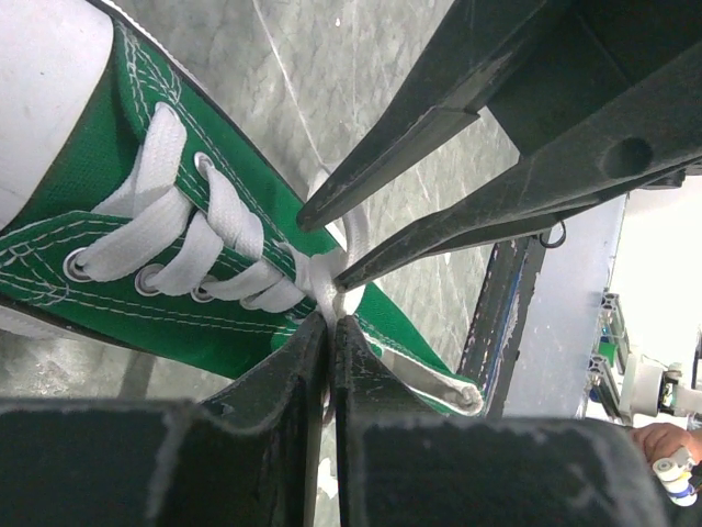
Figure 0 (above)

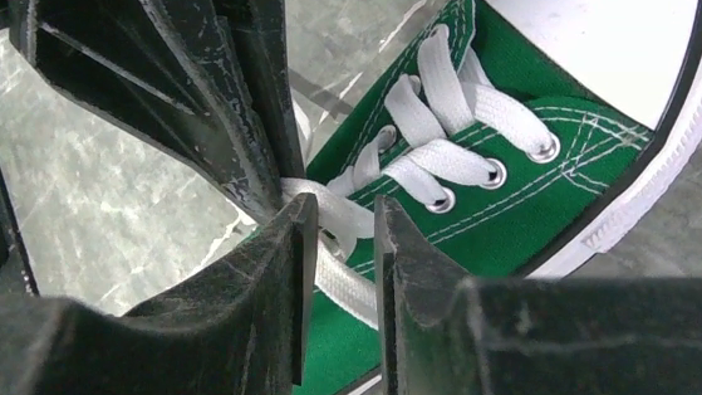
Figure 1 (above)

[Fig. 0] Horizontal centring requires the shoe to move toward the right.
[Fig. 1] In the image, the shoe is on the right.
